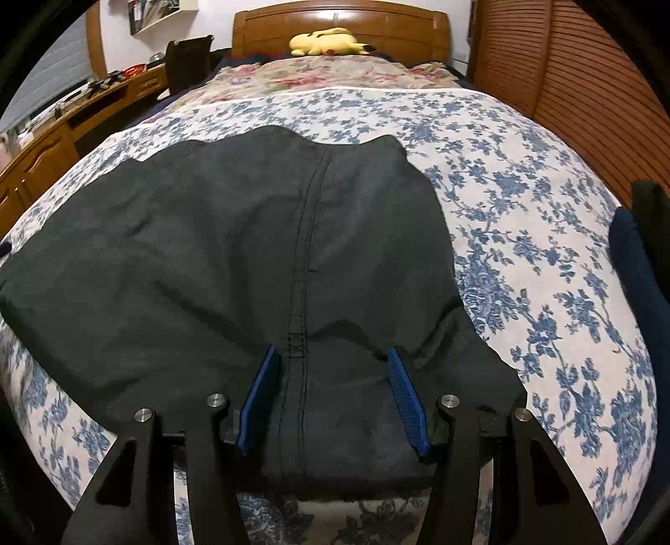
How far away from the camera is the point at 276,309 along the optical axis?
15.6 cm

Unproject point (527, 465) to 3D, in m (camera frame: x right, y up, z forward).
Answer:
(0.051, -0.046, 0.044)

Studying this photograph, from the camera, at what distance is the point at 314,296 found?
0.526 ft

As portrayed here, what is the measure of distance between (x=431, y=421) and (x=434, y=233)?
135mm

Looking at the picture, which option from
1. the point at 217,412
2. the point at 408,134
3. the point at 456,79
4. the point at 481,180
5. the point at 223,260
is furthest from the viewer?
the point at 456,79

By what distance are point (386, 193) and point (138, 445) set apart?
204 millimetres

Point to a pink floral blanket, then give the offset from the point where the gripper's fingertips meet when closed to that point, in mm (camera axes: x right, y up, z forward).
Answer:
[335, 76], offset (13, 887, 684)

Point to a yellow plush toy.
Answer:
(327, 42)

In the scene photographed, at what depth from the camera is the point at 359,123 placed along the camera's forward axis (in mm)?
373

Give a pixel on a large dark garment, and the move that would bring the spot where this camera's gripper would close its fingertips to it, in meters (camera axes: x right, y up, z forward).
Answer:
(235, 252), offset (-0.068, 0.063, 0.047)

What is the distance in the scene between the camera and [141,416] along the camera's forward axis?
0.204ft

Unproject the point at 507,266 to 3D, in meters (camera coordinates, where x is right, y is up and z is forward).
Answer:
(0.133, 0.019, 0.171)

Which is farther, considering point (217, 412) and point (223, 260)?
point (223, 260)

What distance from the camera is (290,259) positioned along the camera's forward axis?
0.575ft

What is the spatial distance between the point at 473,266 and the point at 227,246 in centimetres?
17.7

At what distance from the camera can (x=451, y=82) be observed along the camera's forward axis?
828mm

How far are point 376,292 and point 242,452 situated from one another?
0.386ft

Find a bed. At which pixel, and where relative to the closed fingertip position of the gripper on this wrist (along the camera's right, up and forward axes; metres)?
(524, 201), offset (0.206, 0.132, 0.094)

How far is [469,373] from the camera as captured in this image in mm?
123

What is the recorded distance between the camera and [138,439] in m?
0.05

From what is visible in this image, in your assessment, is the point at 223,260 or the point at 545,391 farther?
the point at 223,260

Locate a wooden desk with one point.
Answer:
[84, 109]
